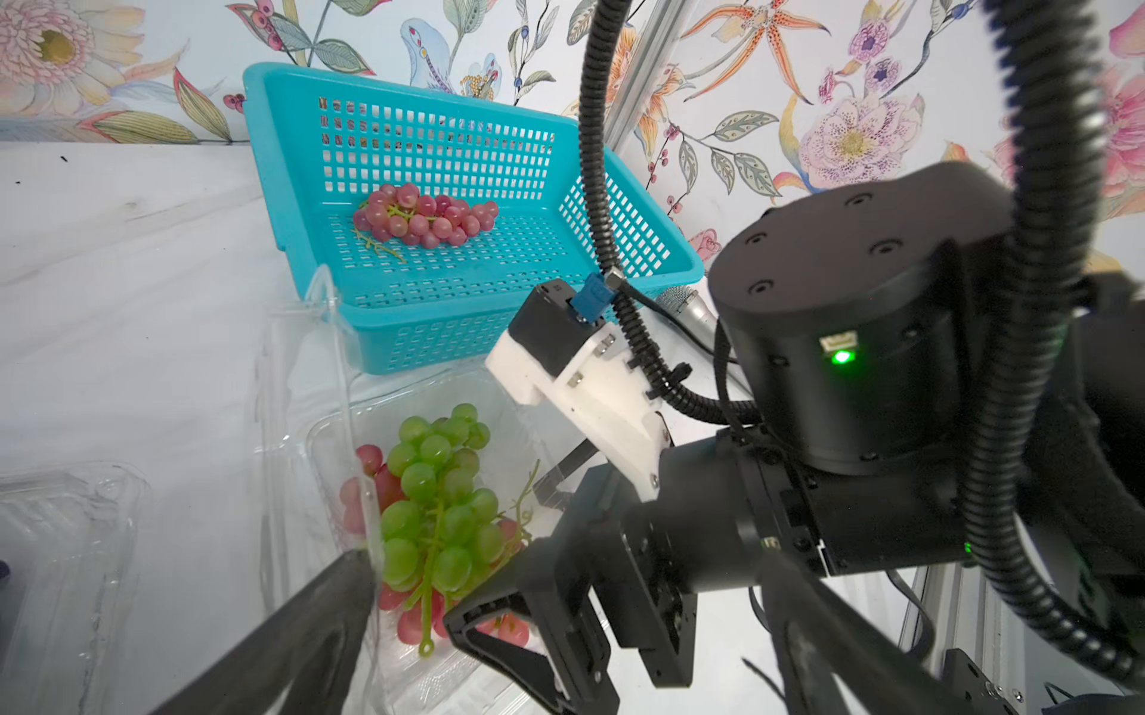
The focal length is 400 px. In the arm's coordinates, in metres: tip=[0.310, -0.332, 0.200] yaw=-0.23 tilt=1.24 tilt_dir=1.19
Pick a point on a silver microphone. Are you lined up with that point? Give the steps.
Silver microphone: pixel (698, 311)
Where the gripper would land if it went straight down: (489, 631)
Error right in the image ≈ 0.228 m
Error up in the image ≈ 0.326 m
Image right, in the arm's axes = (cos(yaw), sin(yaw)) = (cos(-0.23), sin(-0.23)) = (0.974, -0.228)
Image up, in the arm's axes = (-sin(yaw), cos(yaw)) = (0.228, 0.974)
Move = error right × image right + error up × image up = 0.228 × (0.974, -0.228) + 0.326 × (0.228, 0.974) = (0.296, 0.266) m
New position = tip + move = (0.310, -0.332) + (0.296, 0.266) = (0.606, -0.066) m
Length of the move = √(0.296² + 0.266²) = 0.398 m
Lined up (within 0.02 m)? 0.398 ≥ 0.02, so no
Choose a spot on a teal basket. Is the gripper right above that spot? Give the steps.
Teal basket: pixel (343, 135)
Where the gripper would land if it went straight down: (489, 631)
Error right in the image ≈ -0.169 m
Error up in the image ≈ 0.350 m
Image right, in the arm's axes = (cos(yaw), sin(yaw)) = (cos(-0.23), sin(-0.23)) = (0.974, -0.228)
Image up, in the arm's axes = (-sin(yaw), cos(yaw)) = (0.228, 0.974)
Move = error right × image right + error up × image up = -0.169 × (0.974, -0.228) + 0.350 × (0.228, 0.974) = (-0.085, 0.379) m
New position = tip + move = (0.310, -0.332) + (-0.085, 0.379) = (0.225, 0.047) m
Length of the move = √((-0.085)² + 0.379²) = 0.388 m
Lined up (within 0.02 m)? 0.388 ≥ 0.02, so no
